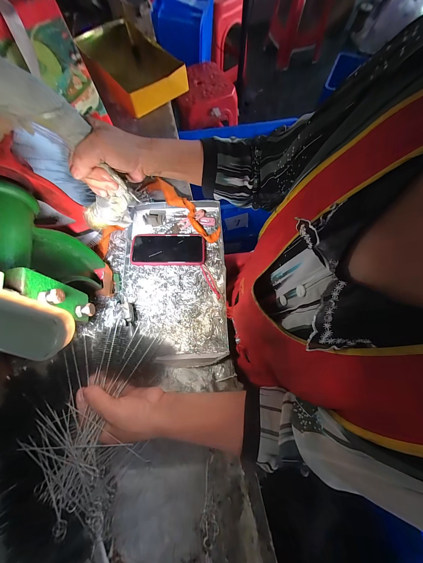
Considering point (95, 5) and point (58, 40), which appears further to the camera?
point (95, 5)

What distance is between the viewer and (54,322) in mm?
108

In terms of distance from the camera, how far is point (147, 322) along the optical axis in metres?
0.421

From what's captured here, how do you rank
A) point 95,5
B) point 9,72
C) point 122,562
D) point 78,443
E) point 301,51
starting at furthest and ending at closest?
point 301,51 > point 95,5 > point 122,562 > point 78,443 > point 9,72

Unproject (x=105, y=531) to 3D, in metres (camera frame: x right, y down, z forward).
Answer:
(-0.164, 0.387, 0.320)

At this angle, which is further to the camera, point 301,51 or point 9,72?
point 301,51

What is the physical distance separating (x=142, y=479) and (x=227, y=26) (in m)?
2.251

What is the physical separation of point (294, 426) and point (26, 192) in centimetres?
42.9

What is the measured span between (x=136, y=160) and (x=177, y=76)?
53.2cm

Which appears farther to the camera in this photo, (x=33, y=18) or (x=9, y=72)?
(x=33, y=18)

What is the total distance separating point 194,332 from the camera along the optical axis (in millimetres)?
420

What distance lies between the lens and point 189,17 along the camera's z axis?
100.0 centimetres

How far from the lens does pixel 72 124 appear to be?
0.213 m

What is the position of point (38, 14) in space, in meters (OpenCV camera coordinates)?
(-0.330, -0.509, 0.394)

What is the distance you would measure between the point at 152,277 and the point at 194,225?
0.514 ft

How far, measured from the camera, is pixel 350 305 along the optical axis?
16.0 cm

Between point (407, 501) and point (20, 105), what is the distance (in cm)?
46.4

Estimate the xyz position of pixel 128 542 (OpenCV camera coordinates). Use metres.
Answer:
(-0.128, 0.406, 0.322)

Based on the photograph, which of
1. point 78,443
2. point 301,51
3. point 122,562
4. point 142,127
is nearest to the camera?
point 78,443

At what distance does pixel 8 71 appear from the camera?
17.5cm

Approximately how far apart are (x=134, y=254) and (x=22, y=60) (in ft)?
1.414

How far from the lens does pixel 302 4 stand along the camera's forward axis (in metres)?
1.466

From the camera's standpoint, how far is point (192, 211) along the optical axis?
1.632 ft
